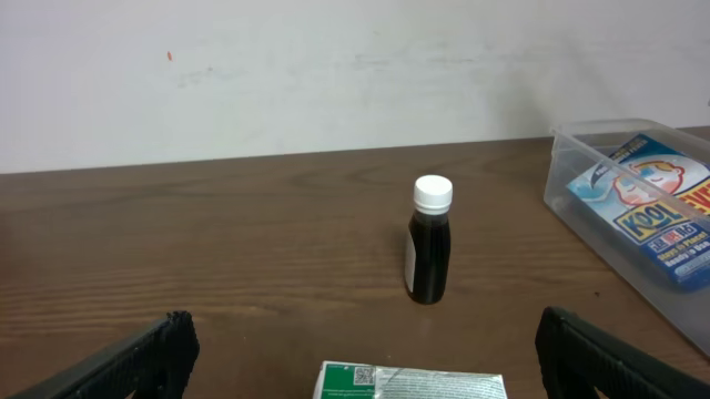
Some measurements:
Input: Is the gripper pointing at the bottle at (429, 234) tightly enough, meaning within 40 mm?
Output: No
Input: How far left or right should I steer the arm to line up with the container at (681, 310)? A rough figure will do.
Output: Centering the tool tip on the container at (681, 310) calls for a sideways translation of 256 mm to the right.
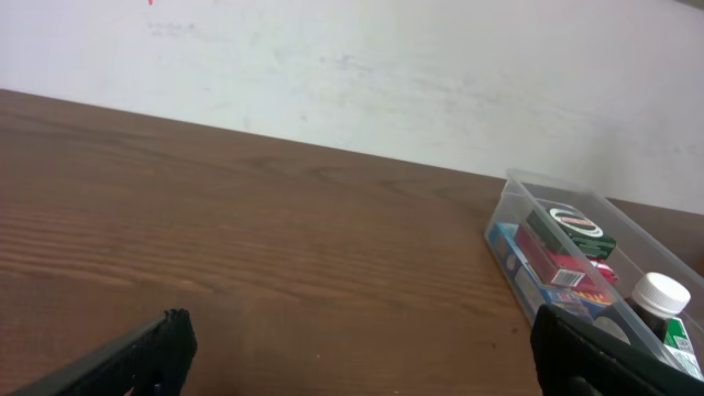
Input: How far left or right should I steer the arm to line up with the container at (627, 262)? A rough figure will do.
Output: Centering the tool tip on the container at (627, 262) calls for a sideways translation of 305 mm to the right.
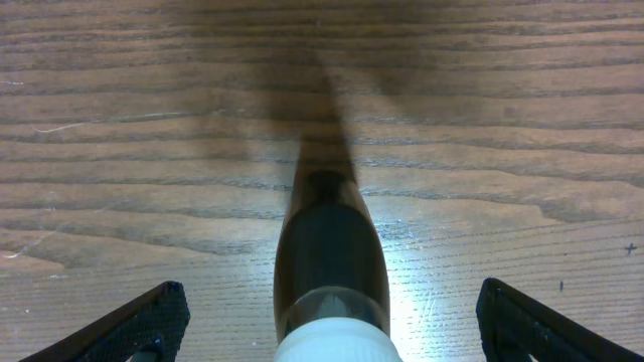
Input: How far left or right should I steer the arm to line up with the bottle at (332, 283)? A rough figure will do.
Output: Centering the tool tip on the bottle at (332, 283) calls for a sideways translation of 3 mm to the right.
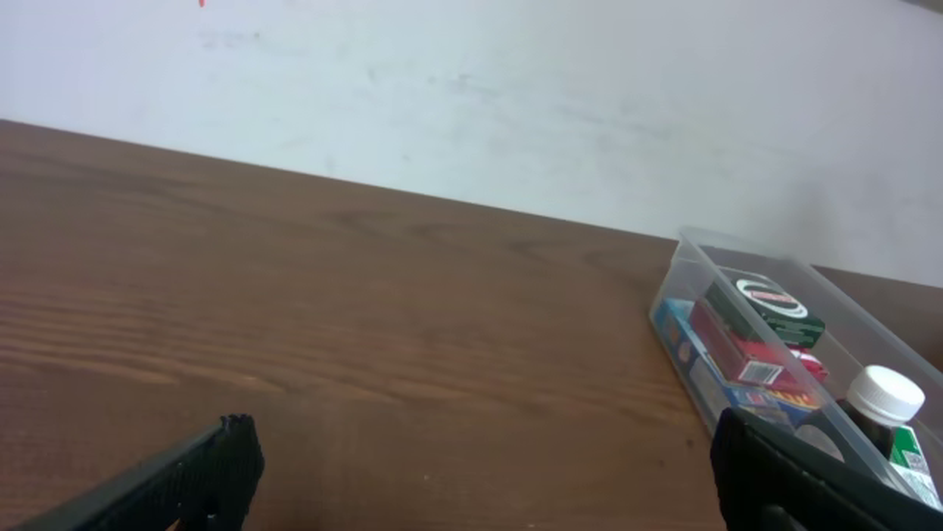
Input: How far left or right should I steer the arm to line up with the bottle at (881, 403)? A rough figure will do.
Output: Centering the tool tip on the bottle at (881, 403) calls for a sideways translation of 230 mm to the right.
